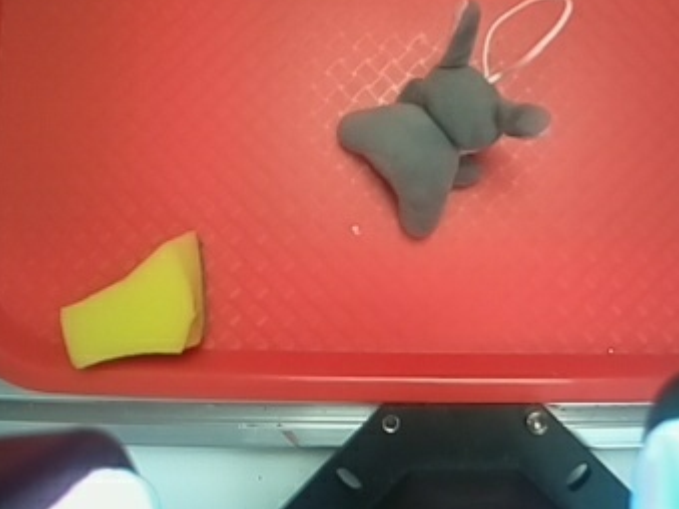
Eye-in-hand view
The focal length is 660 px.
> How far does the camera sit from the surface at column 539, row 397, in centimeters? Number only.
25.9
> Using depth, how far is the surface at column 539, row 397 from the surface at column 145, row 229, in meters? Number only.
0.175
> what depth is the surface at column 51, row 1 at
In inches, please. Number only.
11.3
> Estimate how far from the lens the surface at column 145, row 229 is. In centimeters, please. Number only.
28.2
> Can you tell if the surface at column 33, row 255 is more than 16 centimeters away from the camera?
yes
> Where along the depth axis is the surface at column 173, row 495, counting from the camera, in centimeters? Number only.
28.0
